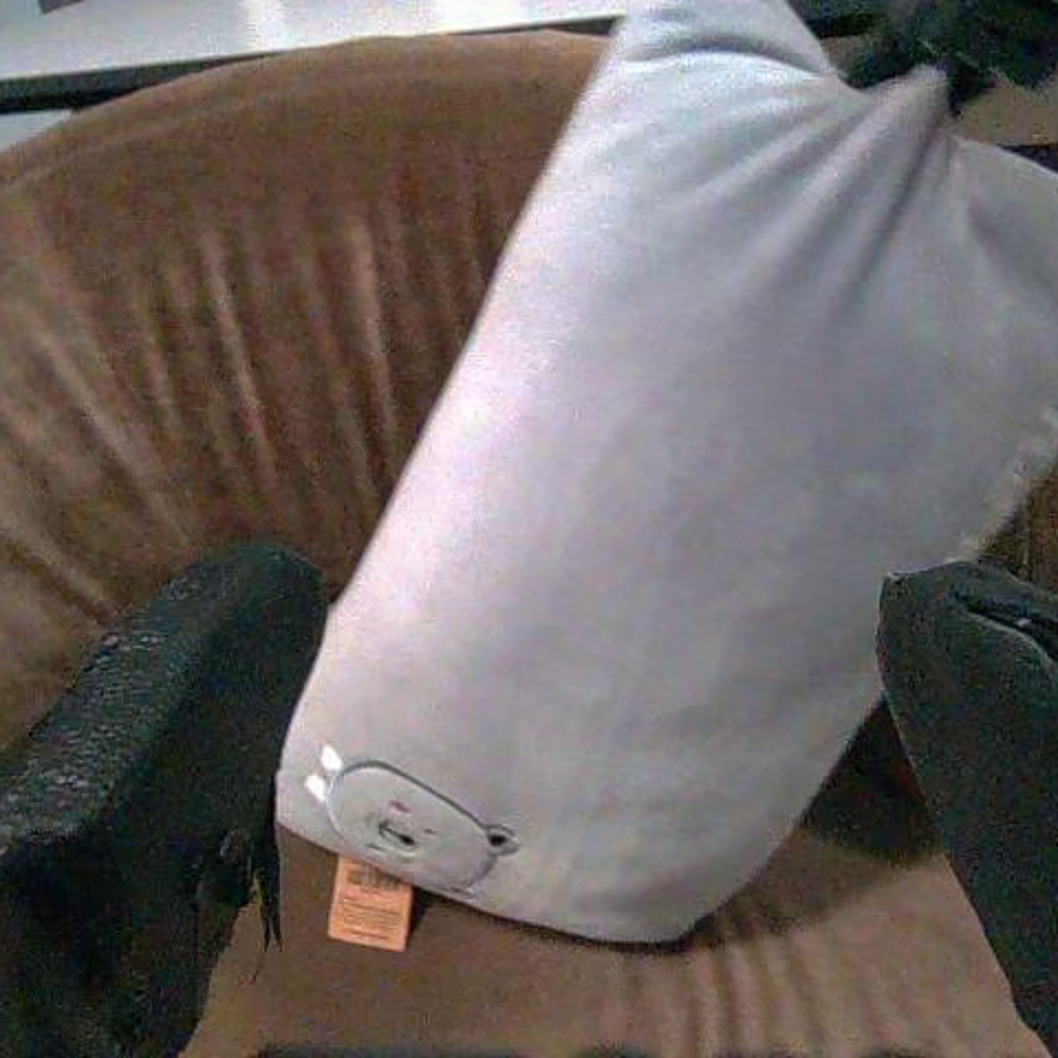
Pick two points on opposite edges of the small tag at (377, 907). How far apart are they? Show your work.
Real span ≈ 4.5 cm
Edge pixels: (331, 897), (410, 914)
Apparent span = √((410 − 331)² + (914 − 897)²) = 81 px
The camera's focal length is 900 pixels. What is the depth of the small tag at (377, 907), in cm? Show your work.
Depth = focal length × real span / apparent span = 900 × 4.5 / 81 = 50.0 cm
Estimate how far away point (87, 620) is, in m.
0.616
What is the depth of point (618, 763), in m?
0.409
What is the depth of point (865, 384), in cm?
33.8
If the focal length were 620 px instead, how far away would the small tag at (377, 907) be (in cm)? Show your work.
Depth = focal length × real span / apparent span = 620 × 4.5 / 81 = 34.4 cm
